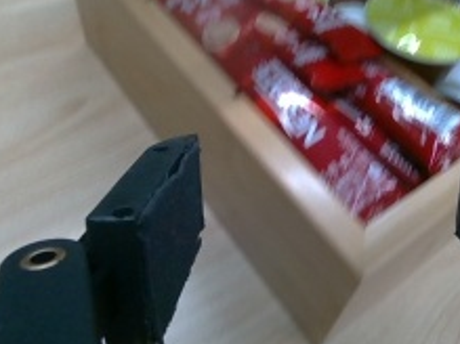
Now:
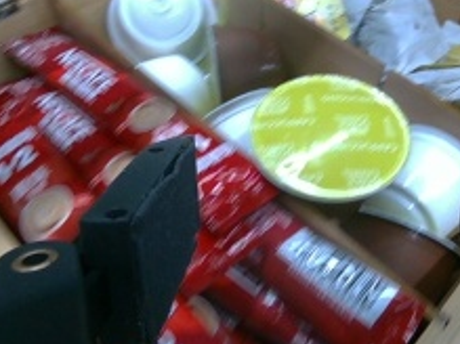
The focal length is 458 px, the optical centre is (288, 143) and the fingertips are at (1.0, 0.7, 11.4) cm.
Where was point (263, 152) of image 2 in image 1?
[375, 23]
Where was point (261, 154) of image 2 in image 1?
[374, 24]
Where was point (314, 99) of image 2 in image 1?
[412, 1]
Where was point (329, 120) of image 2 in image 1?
[422, 15]
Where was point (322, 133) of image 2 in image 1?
[417, 21]
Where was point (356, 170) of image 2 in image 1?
[440, 47]
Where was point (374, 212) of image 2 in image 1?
[446, 94]
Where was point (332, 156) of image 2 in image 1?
[424, 36]
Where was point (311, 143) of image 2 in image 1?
[410, 25]
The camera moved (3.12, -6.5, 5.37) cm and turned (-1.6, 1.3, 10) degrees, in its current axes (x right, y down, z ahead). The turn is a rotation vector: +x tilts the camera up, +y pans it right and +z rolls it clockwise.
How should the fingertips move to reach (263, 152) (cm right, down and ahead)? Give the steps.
In image 1: (375, 23)
Lens distortion: small
Without the rotation = (375, 23) rotated by (1.6, -1.3, -10) degrees = (342, -3)
Parallax in y = -3 − 152 = -155 px
Pixels from centre = -3 − 143 = -146 px
Depth = (focal length × move down − pixels from centre × move ahead) / parallax = (458 × (-6.5) − (-146) × 5.37) / (-155) = (-2977 − (-784.02)) / (-155) = -2192.98 / (-155) = 14.1 cm
Right of the camera = (x − centre x) × depth / focal length = (263 − 288) × 14.1 / 458 = -0.8 cm
Down from the camera = (y − centre y) × depth / focal length = (152 − 143) × 14.1 / 458 = 0.3 cm
From the fingertips = (right, down, depth) − fingertips = (-0.8, 0.3, 14.1) − (1.0, 0.7, 11.4) = (-1.8, -0.4, 2.7) cm
Between the fingers? no
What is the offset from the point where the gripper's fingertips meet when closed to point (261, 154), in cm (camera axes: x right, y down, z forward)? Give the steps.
In image 1: (374, 24)
Lens distortion: small
Without the rotation = (374, 24) rotated by (1.6, -1.3, -10) degrees = (341, -2)
Parallax in y = -2 − 154 = -156 px
Pixels from centre = -2 − 143 = -145 px
Depth = (focal length × move down − pixels from centre × move ahead) / parallax = (458 × (-6.5) − (-145) × 5.37) / (-156) = (-2977 − (-778.65)) / (-156) = -2198.35 / (-156) = 14.1 cm
Right of the camera = (x − centre x) × depth / focal length = (261 − 288) × 14.1 / 458 = -0.8 cm
Down from the camera = (y − centre y) × depth / focal length = (154 − 143) × 14.1 / 458 = 0.3 cm
From the fingertips = (right, down, depth) − fingertips = (-0.8, 0.3, 14.1) − (1.0, 0.7, 11.4) = (-1.8, -0.4, 2.7) cm
Between the fingers? no
